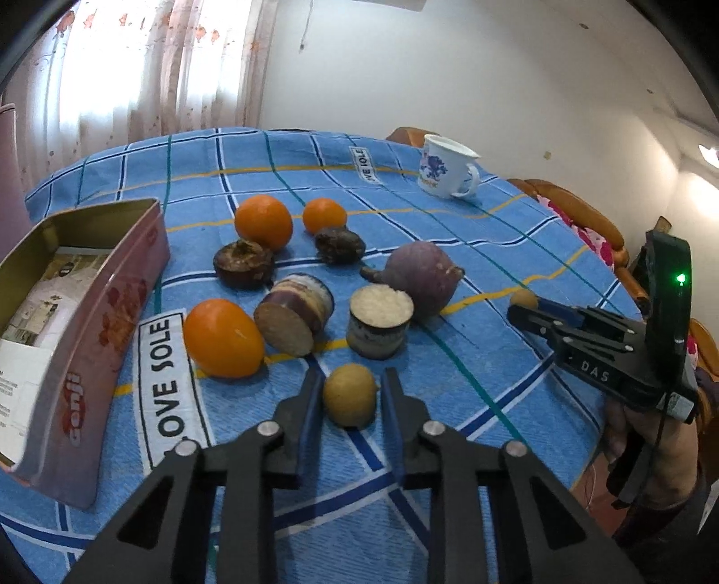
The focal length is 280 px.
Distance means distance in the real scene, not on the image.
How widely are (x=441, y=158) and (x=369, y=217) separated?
214 millimetres

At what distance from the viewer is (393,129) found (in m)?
2.093

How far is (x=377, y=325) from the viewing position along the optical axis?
0.130m

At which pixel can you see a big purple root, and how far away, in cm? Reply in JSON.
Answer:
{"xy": [423, 277], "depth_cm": 14.7}

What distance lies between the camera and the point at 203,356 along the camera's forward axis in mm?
106

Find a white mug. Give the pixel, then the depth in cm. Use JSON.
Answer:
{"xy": [447, 167], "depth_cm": 39.1}

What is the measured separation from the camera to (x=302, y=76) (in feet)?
5.779

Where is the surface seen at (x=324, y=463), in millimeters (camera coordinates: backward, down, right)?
(-100, 64, -11)

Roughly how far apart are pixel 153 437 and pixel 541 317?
252 mm

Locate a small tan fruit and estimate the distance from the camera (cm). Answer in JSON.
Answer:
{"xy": [349, 394], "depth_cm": 10.6}

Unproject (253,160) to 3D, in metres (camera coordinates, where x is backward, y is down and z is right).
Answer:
(-0.345, -0.217, -0.144)

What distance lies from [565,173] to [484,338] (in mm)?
3387

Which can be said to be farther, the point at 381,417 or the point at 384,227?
the point at 384,227

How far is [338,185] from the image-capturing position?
358 mm

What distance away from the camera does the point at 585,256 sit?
0.991 ft

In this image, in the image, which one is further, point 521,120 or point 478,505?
point 521,120

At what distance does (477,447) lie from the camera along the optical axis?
70mm

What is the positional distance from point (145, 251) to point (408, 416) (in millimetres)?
179

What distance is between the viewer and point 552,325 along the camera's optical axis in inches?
6.17

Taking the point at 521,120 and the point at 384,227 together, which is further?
the point at 521,120

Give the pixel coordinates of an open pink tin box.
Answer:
[86,333]
